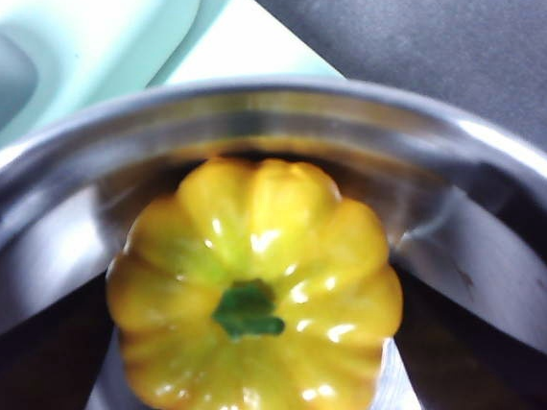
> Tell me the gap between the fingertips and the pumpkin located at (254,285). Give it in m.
0.013
